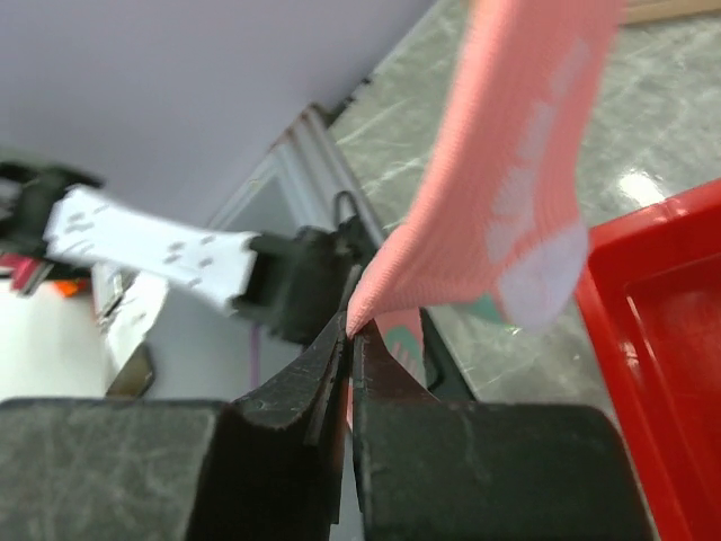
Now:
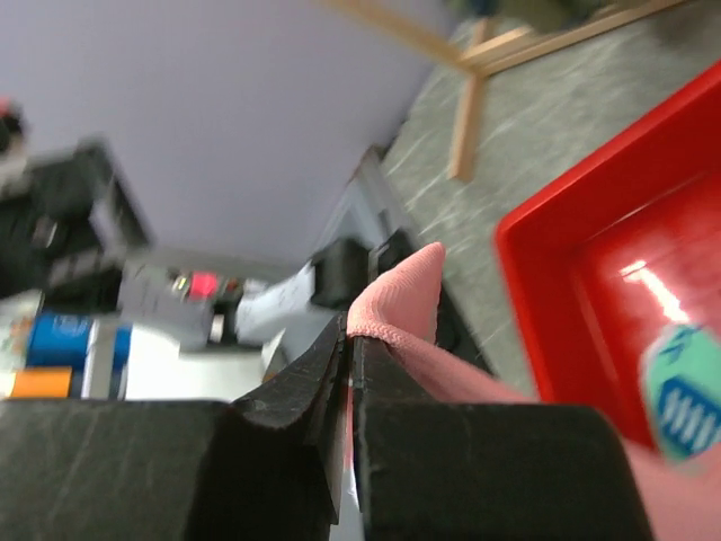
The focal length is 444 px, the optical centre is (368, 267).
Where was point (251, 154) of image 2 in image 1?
[147, 74]
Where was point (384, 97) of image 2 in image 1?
[346, 43]
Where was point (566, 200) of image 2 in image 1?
[696, 221]
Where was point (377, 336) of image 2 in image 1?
moved
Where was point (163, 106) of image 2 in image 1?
out of view
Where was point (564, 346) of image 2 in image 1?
[659, 425]
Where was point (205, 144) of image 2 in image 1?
[72, 38]
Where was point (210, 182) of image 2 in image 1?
[70, 100]
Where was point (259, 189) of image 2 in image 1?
[149, 129]
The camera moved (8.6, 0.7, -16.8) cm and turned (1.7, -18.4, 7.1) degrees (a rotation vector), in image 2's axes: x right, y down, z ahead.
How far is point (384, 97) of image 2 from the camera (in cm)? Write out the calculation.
Match in image 1: (346, 43)
Lens distortion: small
Without the rotation = (346, 43) rotated by (-1.7, 18.4, -7.1) degrees = (463, 49)
Disparity in x = 463 - 384 = 79 px
Pixels from centre = 463 - 368 = 95 px
Depth = (focal length · move right - pixels from centre · move ahead) / disparity = (444 · 8.6 - 95 · (-16.8)) / 79 = (3818.4 - (-1596)) / 79 = 5414.4 / 79 = 68.5 cm
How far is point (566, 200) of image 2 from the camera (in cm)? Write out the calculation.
Match in image 1: (696, 221)
Lens distortion: small
Without the rotation = (696, 221) rotated by (-1.7, 18.4, -7.1) degrees = (983, 152)
Disparity in x = 983 - 566 = 417 px
Pixels from centre = 983 - 368 = 615 px
Depth = (focal length · move right - pixels from centre · move ahead) / disparity = (444 · 8.6 - 615 · (-16.8)) / 417 = (3818.4 - (-10332)) / 417 = 14150.4 / 417 = 33.9 cm
